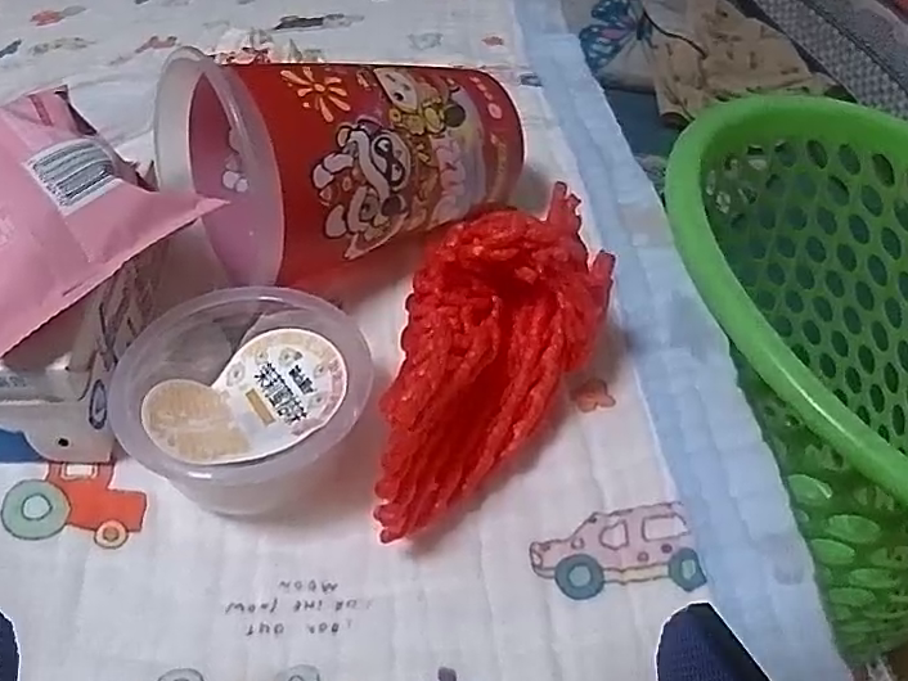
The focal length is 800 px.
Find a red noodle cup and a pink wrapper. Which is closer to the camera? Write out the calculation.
Red noodle cup: pixel (328, 163), depth: about 22.5 cm
Pink wrapper: pixel (57, 210), depth: about 20.4 cm
Compare the depths: 20.4 < 22.5
Closer: pink wrapper
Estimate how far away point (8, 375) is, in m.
0.198
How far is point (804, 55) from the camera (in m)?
0.938
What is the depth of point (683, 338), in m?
0.242
